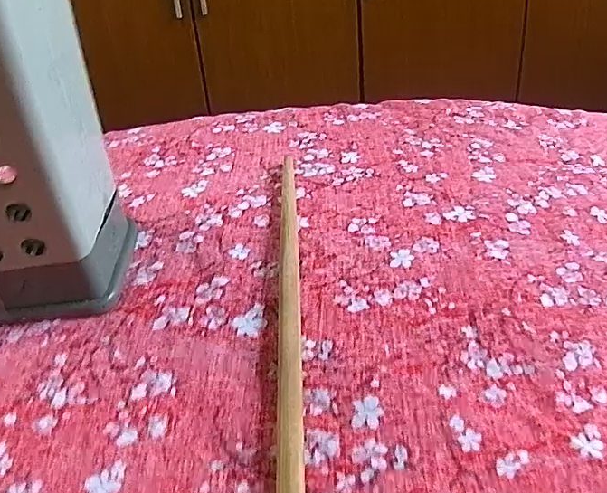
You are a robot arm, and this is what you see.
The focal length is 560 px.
**What's the camera depth reading for the spot at [498, 84] in feet? A rough figure will do. Return JSON.**
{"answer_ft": 5}

**The spot at [290, 387] vs the spot at [509, 99], which is nearer the lens? Return JSON.**
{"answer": "spot at [290, 387]"}

**Estimate the distance between the camera and the spot at [445, 29]. (in feet) A rough figure will do. Return JSON.**
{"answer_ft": 4}

**How far into the scene is the spot at [171, 57], counting from the camera in feet? A rough figure will do. Return JSON.**
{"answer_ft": 4}

**Where along the depth axis is the spot at [260, 2], counting from the camera in feet? A rough figure will do. Return JSON.**
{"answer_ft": 4}

**If I drew a straight line from the spot at [445, 29] to the spot at [96, 14], how long would it be in feet? A rough figure will do. Return JSON.**
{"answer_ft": 3}

**What distance separates the spot at [96, 14] from the camera in feet? A rough figure will do. Return JSON.**
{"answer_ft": 4}

